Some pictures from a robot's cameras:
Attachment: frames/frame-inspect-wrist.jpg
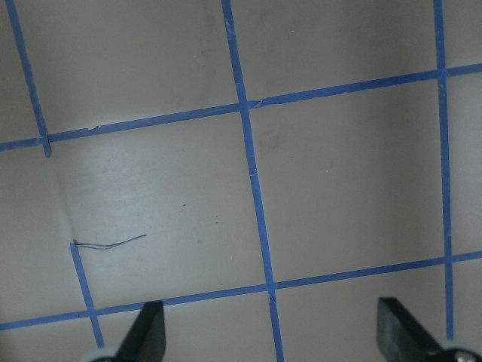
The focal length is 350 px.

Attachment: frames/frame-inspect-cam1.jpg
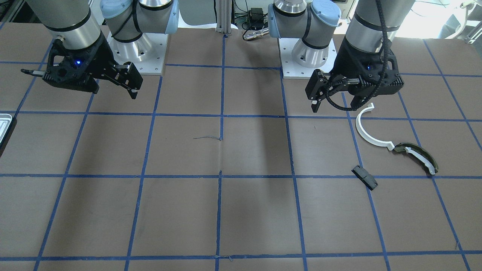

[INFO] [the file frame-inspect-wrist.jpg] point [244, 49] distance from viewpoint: 408 millimetres
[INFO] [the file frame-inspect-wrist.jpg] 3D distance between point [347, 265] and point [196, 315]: 216 millimetres
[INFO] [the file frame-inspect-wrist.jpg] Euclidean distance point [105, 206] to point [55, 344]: 219 millimetres
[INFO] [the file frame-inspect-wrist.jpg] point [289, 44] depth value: 407 millimetres
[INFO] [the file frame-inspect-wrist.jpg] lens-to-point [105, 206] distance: 447 millimetres
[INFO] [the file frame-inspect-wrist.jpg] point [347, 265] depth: 467 millimetres
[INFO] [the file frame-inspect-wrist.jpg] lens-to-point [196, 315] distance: 480 millimetres
